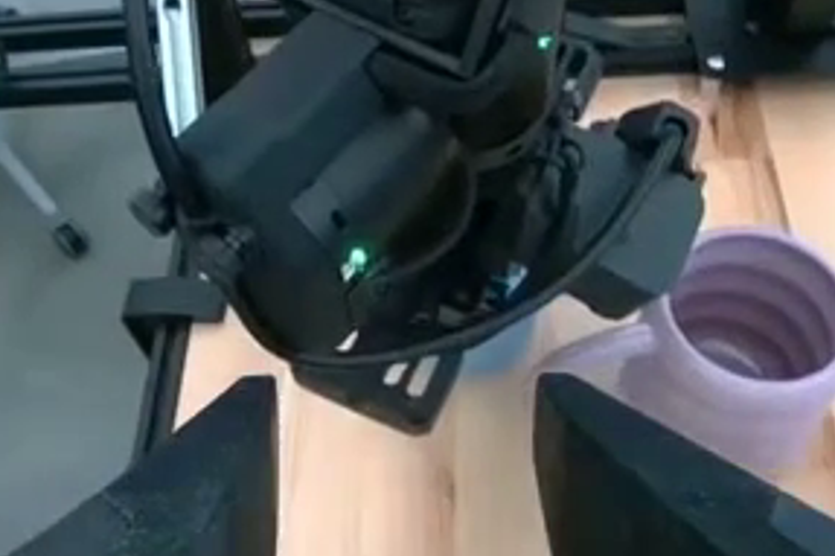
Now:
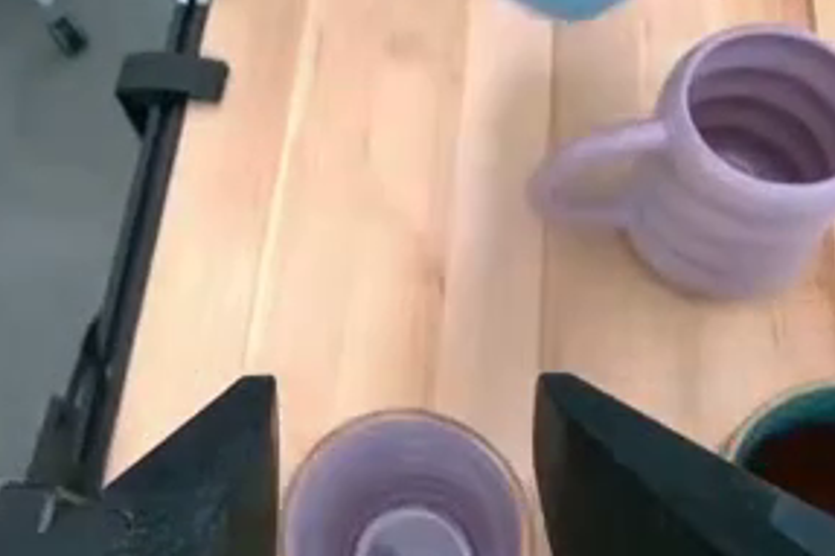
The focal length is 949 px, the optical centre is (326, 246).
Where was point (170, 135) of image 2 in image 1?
[176, 355]
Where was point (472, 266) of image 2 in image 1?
[480, 472]
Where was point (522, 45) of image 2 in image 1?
hidden
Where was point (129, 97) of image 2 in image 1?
[135, 321]
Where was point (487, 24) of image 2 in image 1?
hidden
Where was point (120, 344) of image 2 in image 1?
out of view
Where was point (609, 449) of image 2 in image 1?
on the gripper
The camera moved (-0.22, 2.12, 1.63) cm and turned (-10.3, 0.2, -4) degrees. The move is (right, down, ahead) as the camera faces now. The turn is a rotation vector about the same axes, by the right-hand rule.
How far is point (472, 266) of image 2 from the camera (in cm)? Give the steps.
Match in image 1: (480, 472)
Lens distortion: small
With the camera's turn undone = (480, 472) rotated by (10.3, -0.2, 4) degrees = (463, 307)
Disparity in y = 307 - 266 = 41 px
Pixels from centre = 307 - 246 = 61 px
Depth = (focal length * move down - pixels from centre * move ahead) / disparity = (949 * 2.12 - 61 * 1.63) / 41 = (2011.88 - 99.43) / 41 = 1912.45 / 41 = 46.6 cm
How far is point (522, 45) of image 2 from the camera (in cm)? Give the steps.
Match in image 1: hidden, so can't triangulate
Estimated depth ~ 51.8 cm
